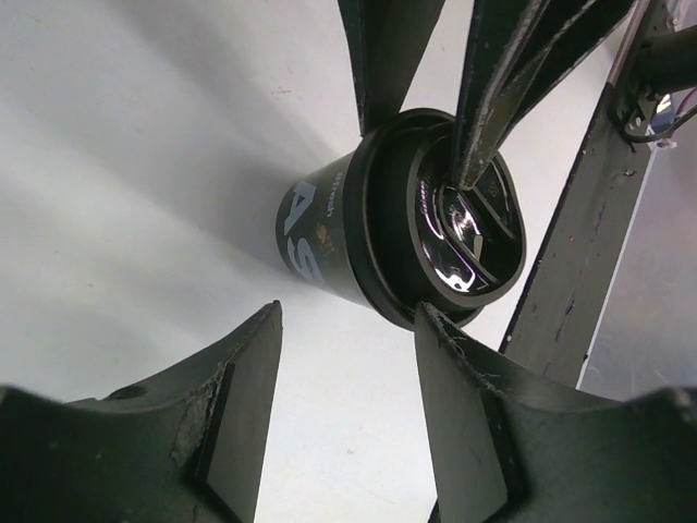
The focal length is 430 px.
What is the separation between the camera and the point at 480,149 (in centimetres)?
14.9

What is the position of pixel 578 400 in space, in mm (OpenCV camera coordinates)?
(36, 22, 68)

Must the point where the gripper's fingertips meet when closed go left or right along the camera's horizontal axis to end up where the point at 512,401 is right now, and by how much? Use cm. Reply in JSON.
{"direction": "right", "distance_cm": 2.7}

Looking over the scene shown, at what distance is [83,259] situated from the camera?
0.616ft

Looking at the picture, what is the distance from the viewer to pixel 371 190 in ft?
0.504

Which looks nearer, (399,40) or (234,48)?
(399,40)

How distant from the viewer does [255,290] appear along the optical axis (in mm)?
233

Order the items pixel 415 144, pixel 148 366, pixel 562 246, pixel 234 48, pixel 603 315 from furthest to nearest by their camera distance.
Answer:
pixel 603 315
pixel 562 246
pixel 234 48
pixel 148 366
pixel 415 144

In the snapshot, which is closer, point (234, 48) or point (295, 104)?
point (234, 48)

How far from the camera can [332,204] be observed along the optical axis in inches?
6.65

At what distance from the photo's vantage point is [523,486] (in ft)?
0.205

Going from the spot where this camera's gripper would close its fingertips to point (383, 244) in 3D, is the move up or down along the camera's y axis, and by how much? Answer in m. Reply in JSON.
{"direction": "up", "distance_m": 0.025}

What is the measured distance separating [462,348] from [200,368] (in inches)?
2.35

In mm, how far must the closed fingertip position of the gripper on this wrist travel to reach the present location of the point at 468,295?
47

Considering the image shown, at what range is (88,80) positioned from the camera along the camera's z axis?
0.188 metres

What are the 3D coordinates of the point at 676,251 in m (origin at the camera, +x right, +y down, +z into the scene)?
(0.433, -0.019, 0.561)

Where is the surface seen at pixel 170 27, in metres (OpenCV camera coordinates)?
(-0.089, -0.116, 0.207)

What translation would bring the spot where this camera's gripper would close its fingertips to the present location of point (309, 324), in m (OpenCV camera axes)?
(-0.023, 0.017, 0.101)

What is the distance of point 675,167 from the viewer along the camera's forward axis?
0.558 m

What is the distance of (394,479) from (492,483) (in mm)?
240

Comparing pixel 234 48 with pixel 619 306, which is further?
pixel 619 306

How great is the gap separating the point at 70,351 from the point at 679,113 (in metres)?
0.658

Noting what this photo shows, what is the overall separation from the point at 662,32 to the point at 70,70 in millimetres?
620

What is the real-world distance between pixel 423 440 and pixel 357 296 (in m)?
0.175

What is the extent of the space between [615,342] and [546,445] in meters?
0.488

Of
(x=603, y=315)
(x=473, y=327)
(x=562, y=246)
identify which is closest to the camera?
(x=473, y=327)

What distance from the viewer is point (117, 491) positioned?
0.052 meters
